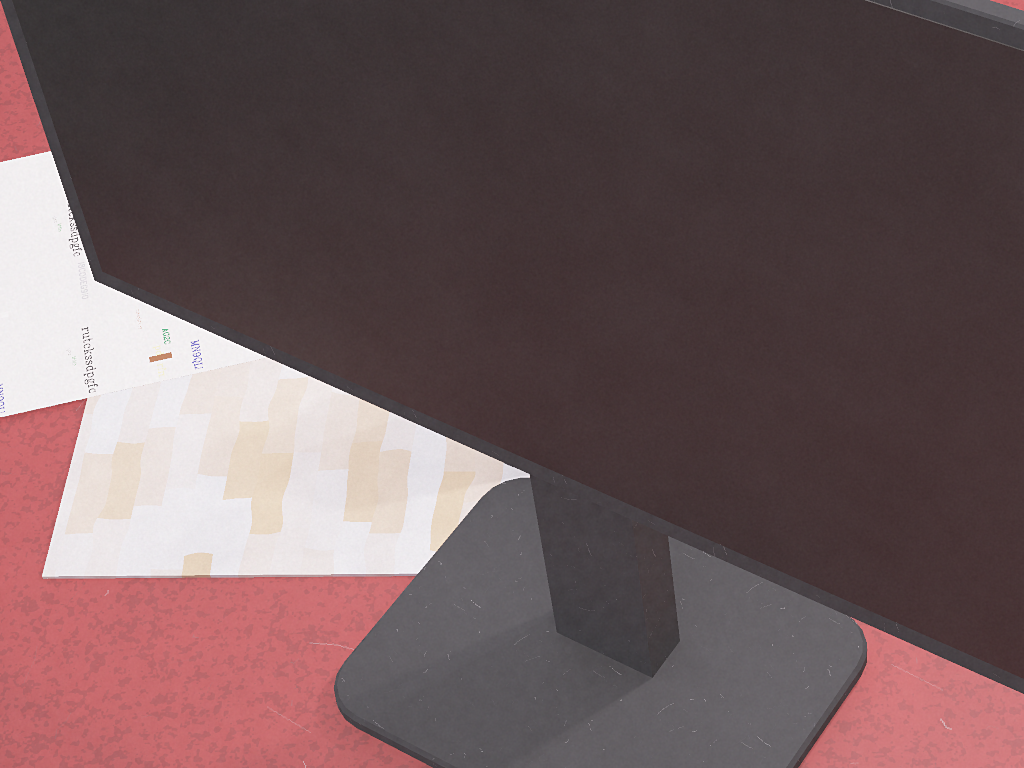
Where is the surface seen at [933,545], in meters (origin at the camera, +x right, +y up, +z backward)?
(0.164, -0.063, -0.998)

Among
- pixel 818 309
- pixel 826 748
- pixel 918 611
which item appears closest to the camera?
pixel 818 309

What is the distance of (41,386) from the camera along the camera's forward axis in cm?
141.5

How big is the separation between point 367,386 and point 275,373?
0.784 ft

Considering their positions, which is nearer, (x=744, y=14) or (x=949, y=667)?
(x=744, y=14)

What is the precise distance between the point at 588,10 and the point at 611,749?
1.395 ft

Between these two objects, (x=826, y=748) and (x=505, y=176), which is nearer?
(x=505, y=176)

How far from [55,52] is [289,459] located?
0.30 metres

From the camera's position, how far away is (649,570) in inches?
46.20

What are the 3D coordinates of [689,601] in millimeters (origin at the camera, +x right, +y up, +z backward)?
(87, -106, -1252)

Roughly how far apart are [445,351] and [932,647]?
0.24m

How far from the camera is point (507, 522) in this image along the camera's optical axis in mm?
1299

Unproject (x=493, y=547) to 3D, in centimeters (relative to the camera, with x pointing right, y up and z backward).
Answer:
(-0.9, -8.2, -128.9)

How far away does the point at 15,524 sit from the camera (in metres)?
1.35

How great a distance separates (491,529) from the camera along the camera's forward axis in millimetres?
1297

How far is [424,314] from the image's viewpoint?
1100mm

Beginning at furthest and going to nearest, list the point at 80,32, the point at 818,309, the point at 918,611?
the point at 80,32, the point at 918,611, the point at 818,309

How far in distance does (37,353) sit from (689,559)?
402mm

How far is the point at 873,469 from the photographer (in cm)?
98.7

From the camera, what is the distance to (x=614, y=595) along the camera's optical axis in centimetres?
119.1

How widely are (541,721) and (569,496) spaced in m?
0.12

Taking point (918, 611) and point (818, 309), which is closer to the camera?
point (818, 309)

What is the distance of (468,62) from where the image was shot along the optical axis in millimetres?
961
